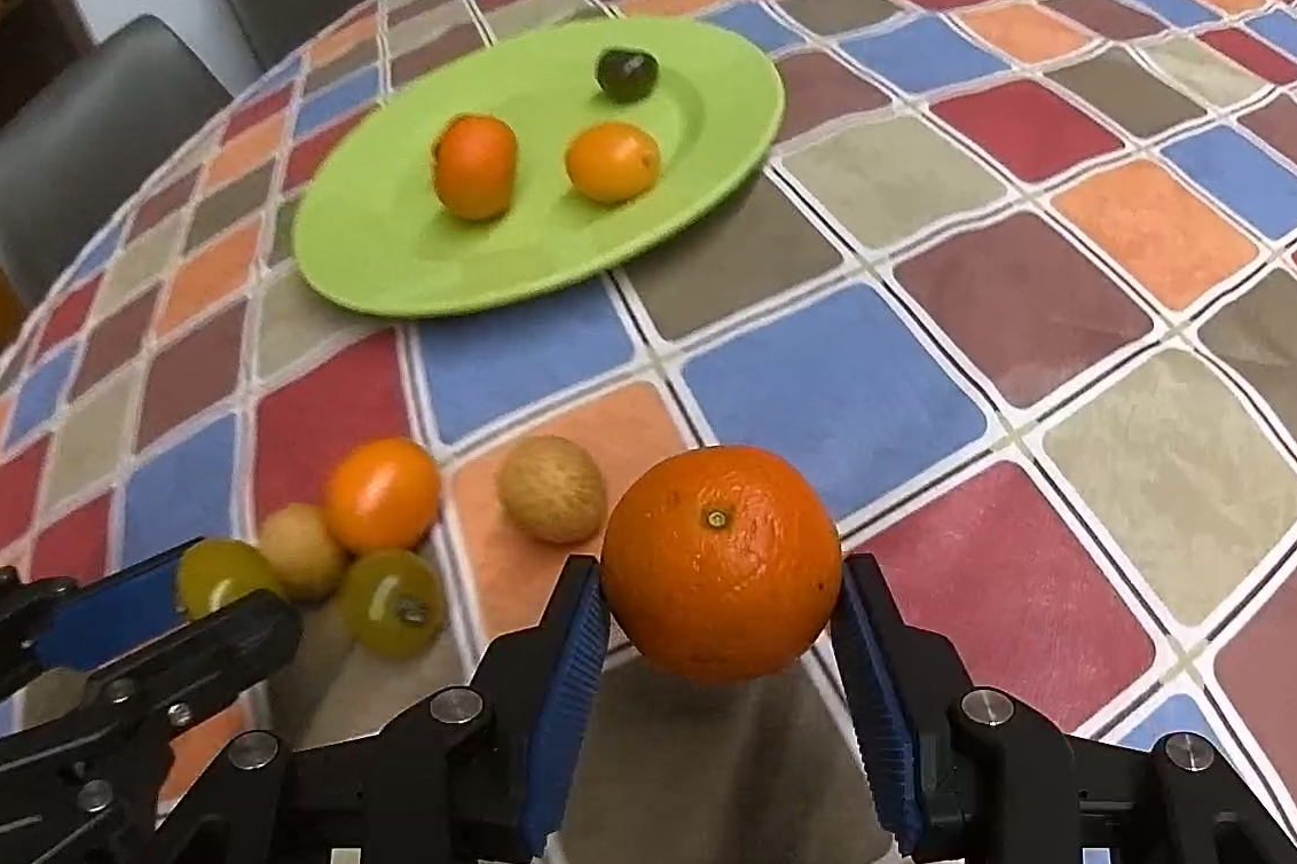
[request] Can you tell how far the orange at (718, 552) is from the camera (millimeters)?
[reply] The depth is 102 millimeters.
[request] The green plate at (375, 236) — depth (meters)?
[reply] Approximately 0.266 meters.
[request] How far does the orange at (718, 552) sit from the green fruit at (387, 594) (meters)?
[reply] I get 0.096 meters.
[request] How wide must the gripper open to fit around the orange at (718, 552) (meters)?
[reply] Something like 0.038 meters.
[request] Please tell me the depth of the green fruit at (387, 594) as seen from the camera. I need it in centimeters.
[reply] The camera is 15.1 centimeters from the green fruit at (387, 594).
